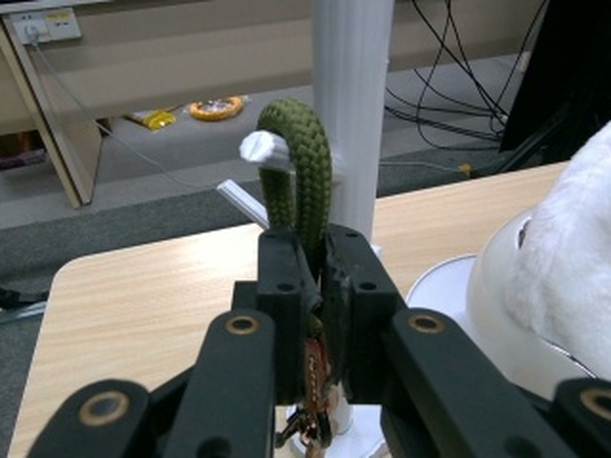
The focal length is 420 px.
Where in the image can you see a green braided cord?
(302,163)

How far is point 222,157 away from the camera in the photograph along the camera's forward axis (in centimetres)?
182.4

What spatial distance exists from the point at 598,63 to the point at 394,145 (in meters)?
0.787

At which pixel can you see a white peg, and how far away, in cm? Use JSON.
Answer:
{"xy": [258, 149], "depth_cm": 9.1}

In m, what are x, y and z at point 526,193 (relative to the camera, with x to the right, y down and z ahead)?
(0.224, -0.036, 0.440)

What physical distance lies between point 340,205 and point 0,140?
2.181m

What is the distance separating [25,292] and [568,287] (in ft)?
4.457

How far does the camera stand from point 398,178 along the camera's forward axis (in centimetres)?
165.5

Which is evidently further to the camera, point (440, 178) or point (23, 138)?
point (23, 138)

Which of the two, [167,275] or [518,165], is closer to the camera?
[167,275]

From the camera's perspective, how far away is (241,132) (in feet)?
6.575

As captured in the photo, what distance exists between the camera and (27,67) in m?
1.180

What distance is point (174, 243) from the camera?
38.9 centimetres

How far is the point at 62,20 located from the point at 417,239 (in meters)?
1.260

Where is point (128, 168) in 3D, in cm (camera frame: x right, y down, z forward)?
(-77.6, -26.4, 176.4)

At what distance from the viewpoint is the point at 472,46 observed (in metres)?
1.624

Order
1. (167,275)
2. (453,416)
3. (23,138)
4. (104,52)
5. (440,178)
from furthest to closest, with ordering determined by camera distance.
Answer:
(23,138)
(440,178)
(104,52)
(167,275)
(453,416)

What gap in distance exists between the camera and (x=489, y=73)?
2.006m

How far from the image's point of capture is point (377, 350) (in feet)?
0.267
